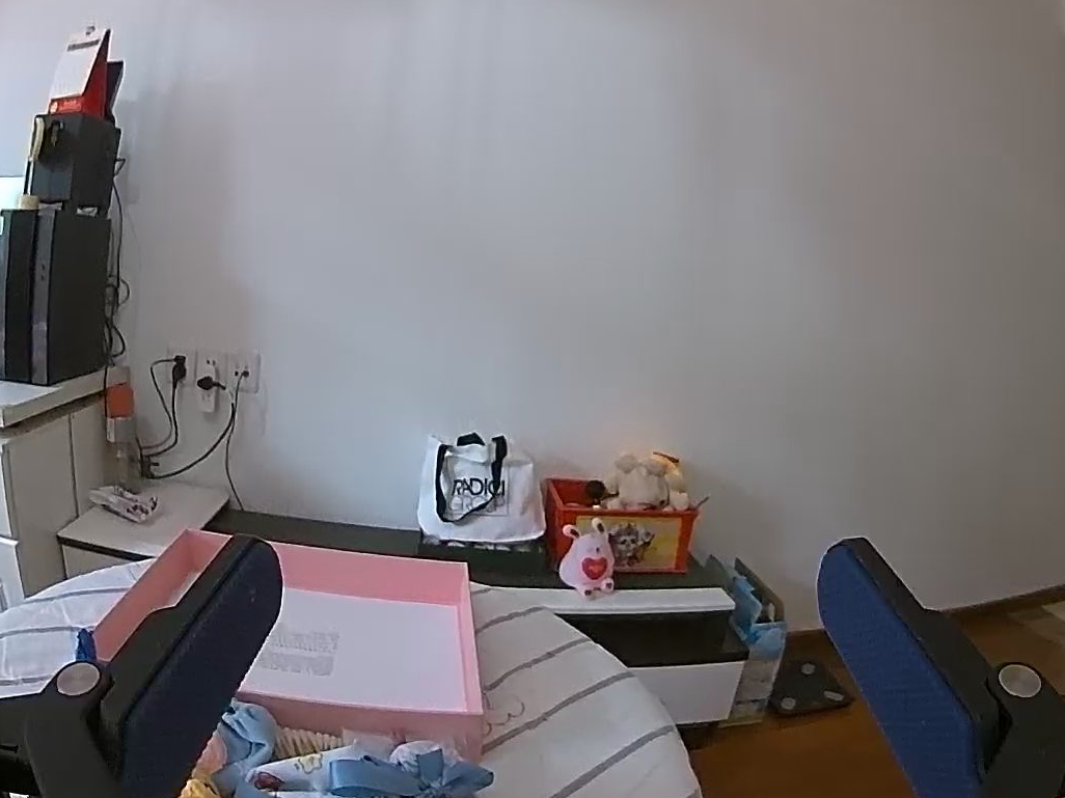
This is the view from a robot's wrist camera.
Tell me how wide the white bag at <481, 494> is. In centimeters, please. Roughly 27.8 centimeters.
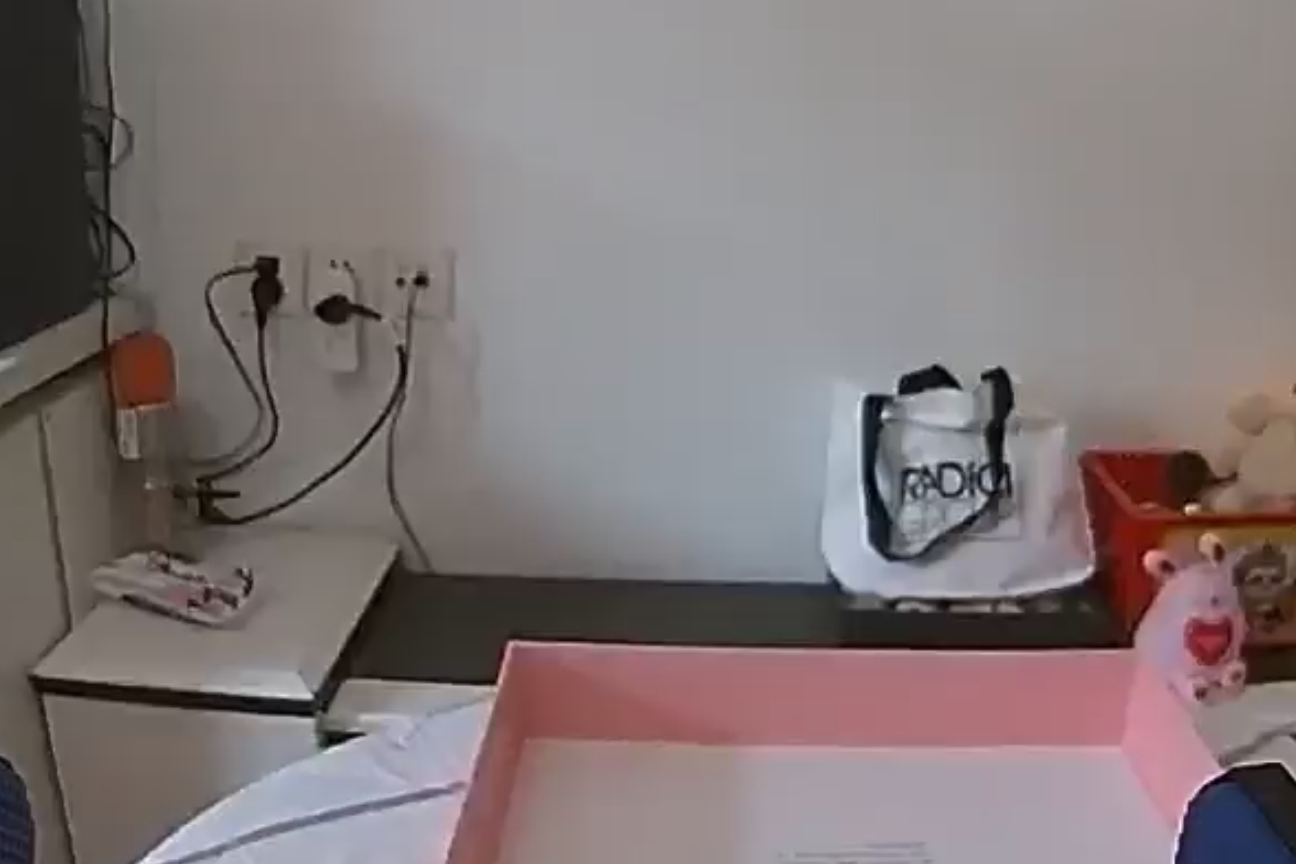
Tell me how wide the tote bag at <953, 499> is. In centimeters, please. Roughly 30.9 centimeters.
